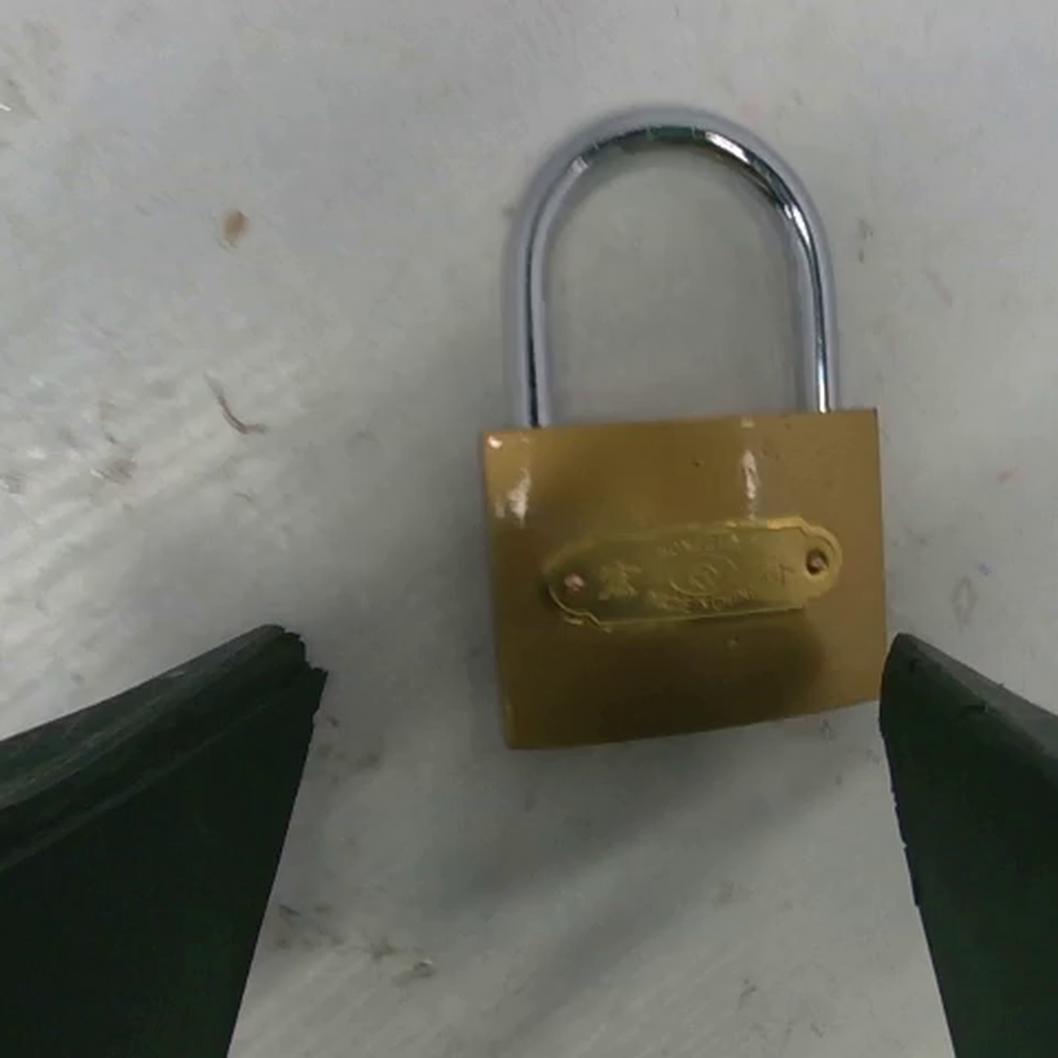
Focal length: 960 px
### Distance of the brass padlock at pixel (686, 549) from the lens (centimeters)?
~14.8 centimeters.

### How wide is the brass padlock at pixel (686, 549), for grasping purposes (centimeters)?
~6.3 centimeters.

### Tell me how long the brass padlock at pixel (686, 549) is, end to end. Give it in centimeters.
~10.2 centimeters.

